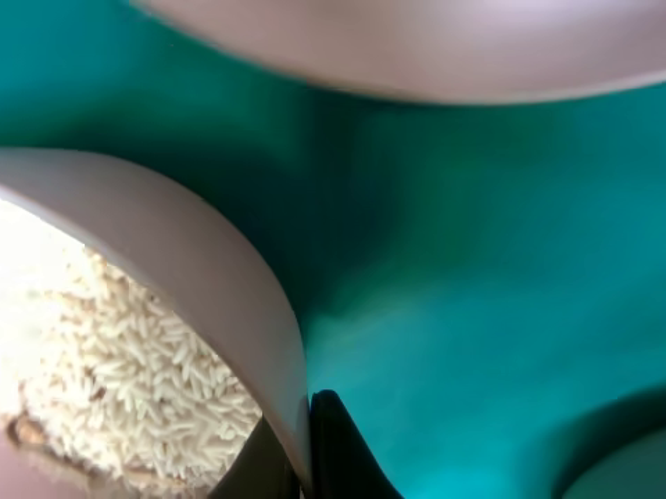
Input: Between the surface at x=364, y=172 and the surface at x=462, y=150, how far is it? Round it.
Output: Somewhere around 2 cm.
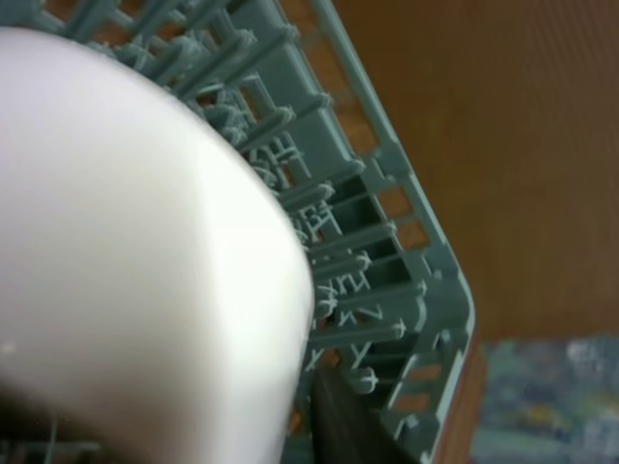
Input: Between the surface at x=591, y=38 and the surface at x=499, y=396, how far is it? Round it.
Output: Somewhere around 49 cm.
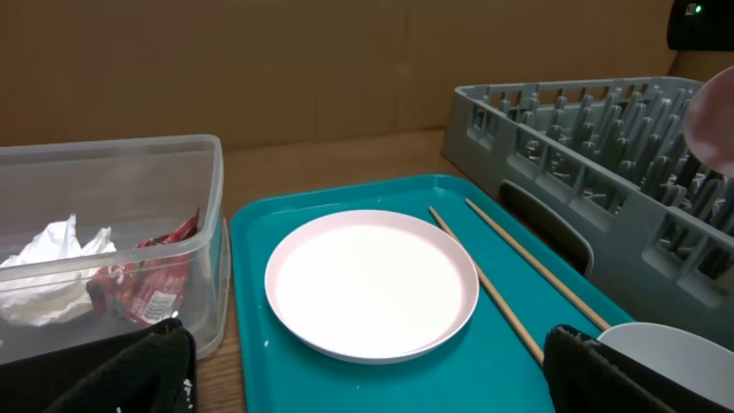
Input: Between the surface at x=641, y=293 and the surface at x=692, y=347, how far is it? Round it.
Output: Somewhere around 7 cm.
